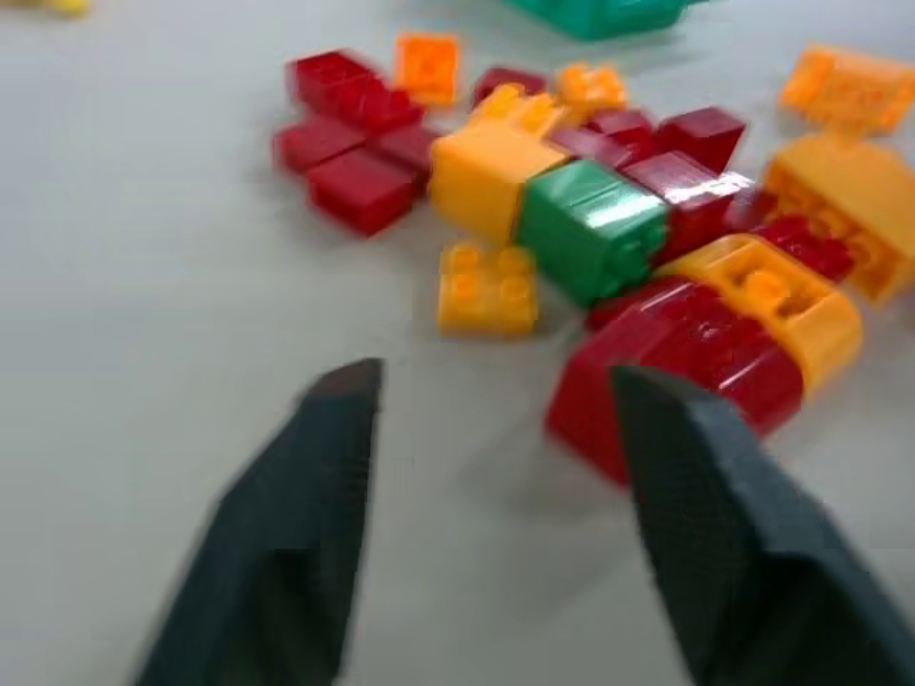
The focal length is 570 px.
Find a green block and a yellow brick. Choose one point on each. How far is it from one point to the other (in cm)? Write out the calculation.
Green block: at (592, 227), depth ~ 17.1 cm
Yellow brick: at (483, 163), depth ~ 19.0 cm
Gap across the image ~ 4.1 cm
Depth gap = 19.0 - 17.1 = 1.9 cm
Straight-line distance = sqrt(gap across the image**2 + depth gap**2) = sqrt(4.1**2 + 1.9**2) = 4.5 cm
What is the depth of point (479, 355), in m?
0.17
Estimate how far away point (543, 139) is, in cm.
20.6
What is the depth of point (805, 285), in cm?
17.5
